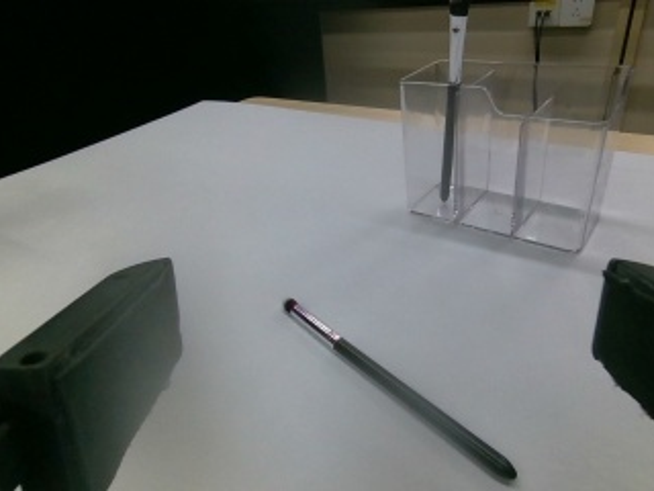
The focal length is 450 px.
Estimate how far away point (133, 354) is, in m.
0.072
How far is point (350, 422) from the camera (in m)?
0.199
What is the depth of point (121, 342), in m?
0.068
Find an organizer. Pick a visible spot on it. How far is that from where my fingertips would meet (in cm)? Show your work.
Where the fingertips would meet: at (382, 270), depth ~ 11.2 cm
Organizer: at (520, 174), depth ~ 27.3 cm
Ahead = object depth - fingertip depth = 27.3 - 11.2 = 16.1 cm
Right of the fingertips ~ 9.8 cm
Down from the fingertips ~ -4.9 cm
Total distance = sqrt(ahead**2 + right**2 + down**2) = sqrt(16.1**2 + 9.8**2 + (-4.9)**2) = 19.5 cm
